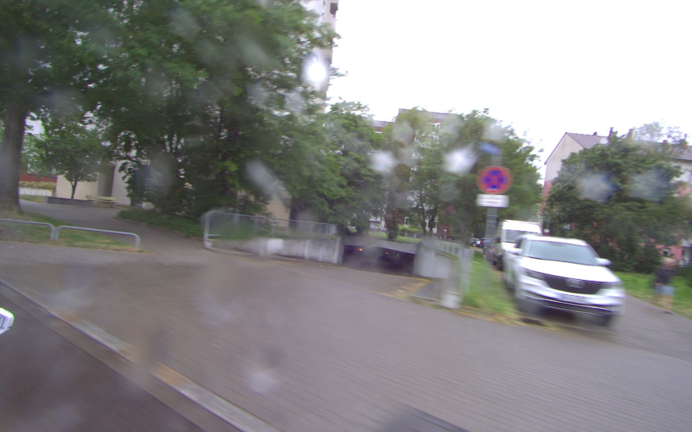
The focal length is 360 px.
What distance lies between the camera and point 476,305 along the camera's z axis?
719 centimetres

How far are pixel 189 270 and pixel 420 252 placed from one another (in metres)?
25.3

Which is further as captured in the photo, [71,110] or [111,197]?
[111,197]

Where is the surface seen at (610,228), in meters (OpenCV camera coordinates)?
(23.34, 0.23, 31.59)

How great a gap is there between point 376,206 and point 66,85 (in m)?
24.3

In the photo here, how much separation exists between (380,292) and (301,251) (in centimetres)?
1044

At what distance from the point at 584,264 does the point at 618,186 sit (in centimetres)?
2953

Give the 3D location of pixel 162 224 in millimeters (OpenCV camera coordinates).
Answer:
(-7806, -47, 15030)

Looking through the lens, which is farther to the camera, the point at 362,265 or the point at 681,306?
the point at 362,265

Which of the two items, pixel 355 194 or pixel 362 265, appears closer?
pixel 355 194

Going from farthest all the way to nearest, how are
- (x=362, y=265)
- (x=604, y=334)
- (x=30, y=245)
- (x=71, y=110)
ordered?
(x=362, y=265), (x=71, y=110), (x=30, y=245), (x=604, y=334)

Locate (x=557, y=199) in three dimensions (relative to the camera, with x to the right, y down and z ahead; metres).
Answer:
(21.32, -2.54, 36.17)

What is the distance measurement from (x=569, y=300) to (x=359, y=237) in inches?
1083

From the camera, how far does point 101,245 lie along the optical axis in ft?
31.4

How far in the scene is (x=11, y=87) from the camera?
996cm

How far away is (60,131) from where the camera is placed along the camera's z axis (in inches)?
948

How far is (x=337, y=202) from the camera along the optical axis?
28490 millimetres

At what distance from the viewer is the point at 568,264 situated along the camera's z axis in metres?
7.82

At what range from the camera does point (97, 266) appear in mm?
7225

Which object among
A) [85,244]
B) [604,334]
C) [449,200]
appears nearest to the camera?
[604,334]

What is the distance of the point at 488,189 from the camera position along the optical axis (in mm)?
7787

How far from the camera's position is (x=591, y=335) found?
21.9 feet

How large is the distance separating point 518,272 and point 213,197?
1089 centimetres
